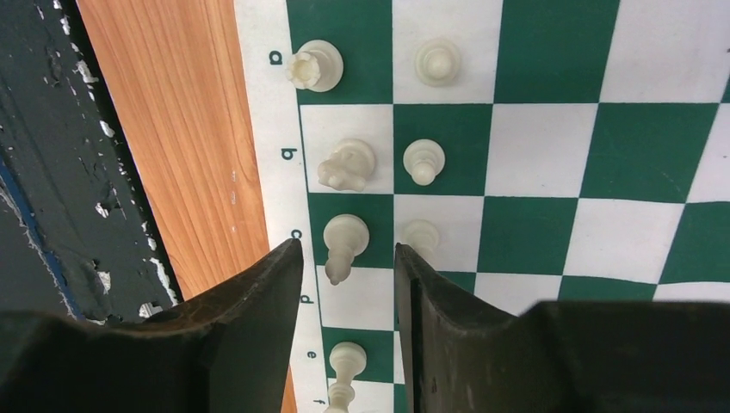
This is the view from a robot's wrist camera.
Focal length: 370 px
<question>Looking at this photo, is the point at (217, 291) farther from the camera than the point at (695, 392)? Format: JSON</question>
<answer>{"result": true}</answer>
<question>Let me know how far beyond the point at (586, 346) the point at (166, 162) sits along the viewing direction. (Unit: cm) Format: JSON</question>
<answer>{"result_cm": 13.3}</answer>
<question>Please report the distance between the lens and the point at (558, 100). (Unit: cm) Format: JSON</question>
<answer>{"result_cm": 13.3}</answer>
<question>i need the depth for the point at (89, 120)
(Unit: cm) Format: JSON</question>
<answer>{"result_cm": 16.1}</answer>
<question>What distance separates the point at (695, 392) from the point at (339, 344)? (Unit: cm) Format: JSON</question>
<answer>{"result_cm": 17.7}</answer>
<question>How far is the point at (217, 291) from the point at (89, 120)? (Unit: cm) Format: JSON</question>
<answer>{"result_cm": 12.3}</answer>
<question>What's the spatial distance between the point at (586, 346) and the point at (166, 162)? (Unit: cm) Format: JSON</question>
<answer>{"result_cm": 17.3}</answer>
